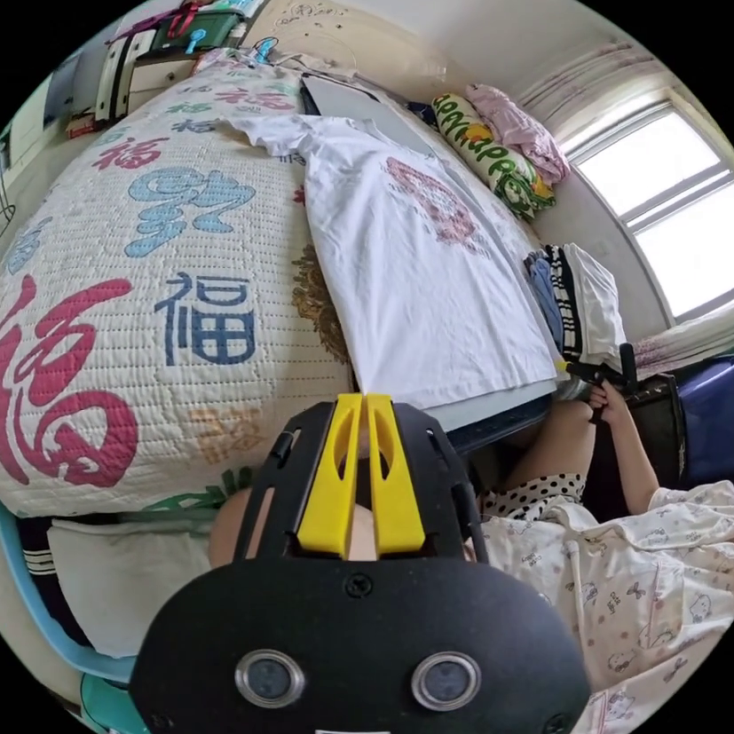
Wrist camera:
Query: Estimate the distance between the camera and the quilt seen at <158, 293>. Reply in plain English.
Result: 200 millimetres.
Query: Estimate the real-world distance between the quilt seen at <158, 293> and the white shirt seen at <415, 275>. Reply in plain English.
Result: I get 370 millimetres.
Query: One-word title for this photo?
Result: Laundry
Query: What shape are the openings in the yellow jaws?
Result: Half ovals, curved on one side
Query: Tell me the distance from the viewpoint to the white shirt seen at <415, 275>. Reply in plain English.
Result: Its depth is about 407 millimetres.
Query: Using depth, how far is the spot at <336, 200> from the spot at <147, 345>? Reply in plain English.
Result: It's about 373 millimetres.
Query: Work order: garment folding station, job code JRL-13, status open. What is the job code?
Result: The job code is JRL-13.
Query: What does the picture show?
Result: A gripper with yellow jaws faces a white T-shirt laid flat beside a patterned quilt in a bedroom, with a person sitting nearby.
